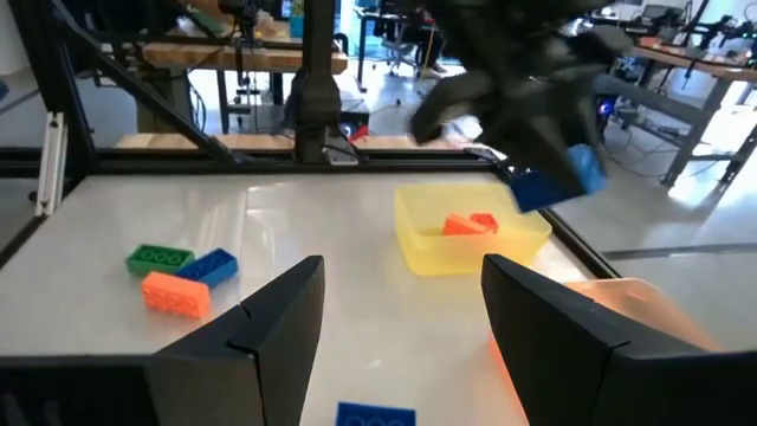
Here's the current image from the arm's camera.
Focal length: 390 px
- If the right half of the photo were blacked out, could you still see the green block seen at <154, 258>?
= yes
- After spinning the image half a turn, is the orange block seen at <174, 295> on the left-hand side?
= no
